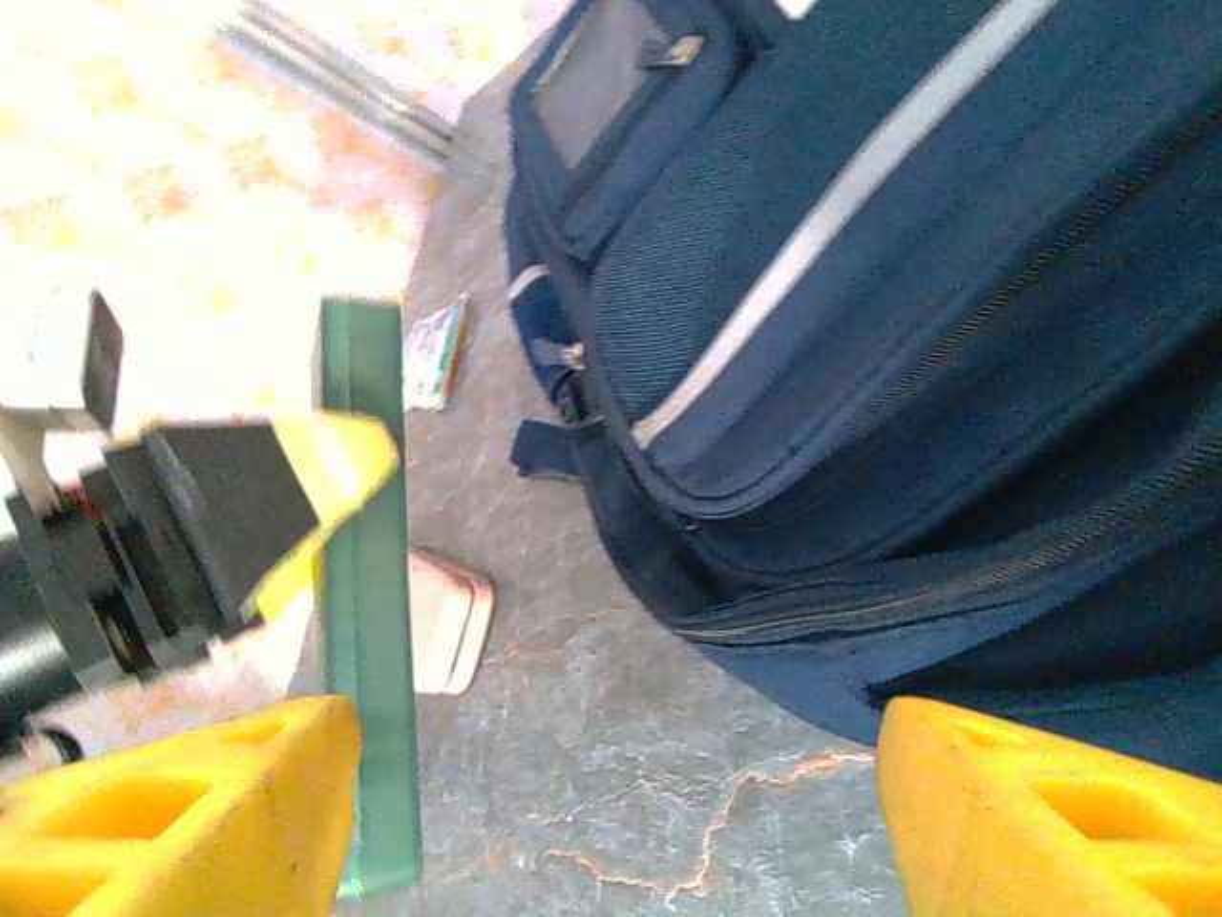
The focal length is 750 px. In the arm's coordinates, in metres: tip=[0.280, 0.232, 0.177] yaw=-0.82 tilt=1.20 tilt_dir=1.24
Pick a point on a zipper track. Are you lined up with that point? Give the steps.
Zipper track: pixel (909, 606)
Going straight down, the gripper lands at: (972, 780)
Offset right in the picture ≈ -0.008 m
Offset up in the picture ≈ 0.037 m
Picture right, in the arm's axes = (cos(yaw), sin(yaw)) = (cos(-0.82), sin(-0.82)) = (0.682, -0.731)
Picture up, in the arm's axes = (-sin(yaw), cos(yaw)) = (0.731, 0.682)
Move = offset right × picture right + offset up × picture up = -0.008 × (0.682, -0.731) + 0.037 × (0.731, 0.682) = (0.022, 0.031) m
New position = tip + move = (0.280, 0.232) + (0.022, 0.031) = (0.302, 0.263) m
Length of the move = √(0.022² + 0.031²) = 0.038 m
Lined up (within 0.02 m)? 0.038 ≥ 0.02, so no
